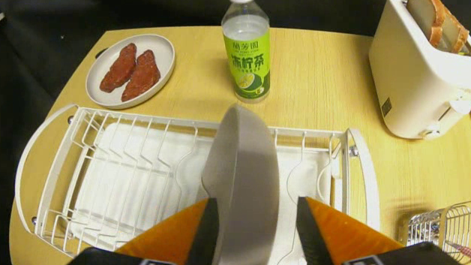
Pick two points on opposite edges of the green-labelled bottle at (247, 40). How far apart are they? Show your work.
Real size ≈ 5.6 cm
Opposite edges: (224, 42), (269, 40)
Apparent size = √((269 − 224)² + (42 − 40)²) = 45 px
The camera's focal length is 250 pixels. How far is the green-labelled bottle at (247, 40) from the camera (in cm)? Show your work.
Distance from the camera = focal length × real size / apparent size = 250 × 5.6 / 45 = 31.1 cm
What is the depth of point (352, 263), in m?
0.06
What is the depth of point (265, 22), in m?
0.29
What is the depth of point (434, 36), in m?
0.24
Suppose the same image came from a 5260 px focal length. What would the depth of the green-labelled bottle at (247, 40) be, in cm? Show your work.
Distance from the camera = focal length × real size / apparent size = 5260 × 5.6 / 45 = 654.6 cm
